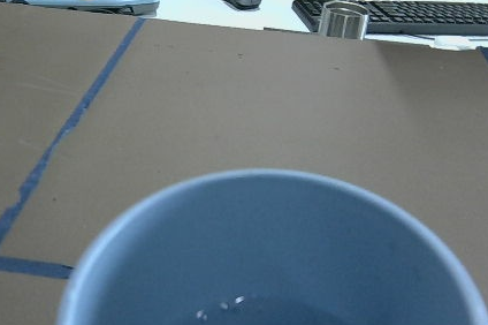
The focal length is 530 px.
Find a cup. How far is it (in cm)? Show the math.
Pixel: (344, 20)
Endpoints: (320, 17), (367, 22)
Size in pixels = √((367 − 320)² + (22 − 17)²) = 47 px
True size ≈ 5.7 cm
Distance = focal length × true size / size in pixels = 530 × 5.7 / 47 = 64.3 cm
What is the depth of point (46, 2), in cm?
87.3
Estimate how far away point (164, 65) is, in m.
0.531
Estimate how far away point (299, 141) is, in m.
0.423
